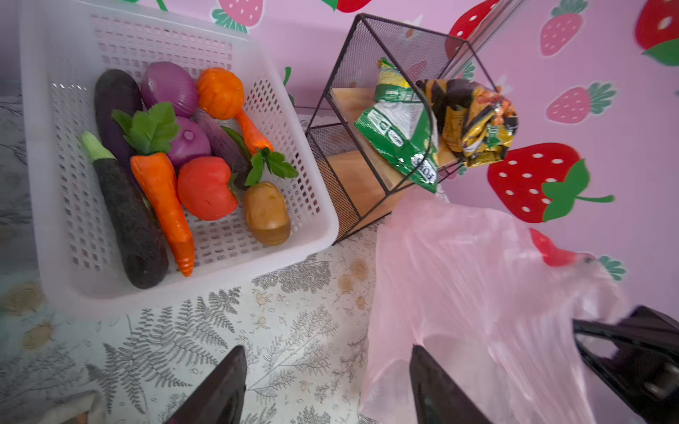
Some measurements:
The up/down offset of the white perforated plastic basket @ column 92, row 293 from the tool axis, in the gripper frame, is 4 cm down.
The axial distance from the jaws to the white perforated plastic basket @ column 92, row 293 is 9 cm.
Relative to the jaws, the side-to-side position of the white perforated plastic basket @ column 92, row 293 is 19 cm left.
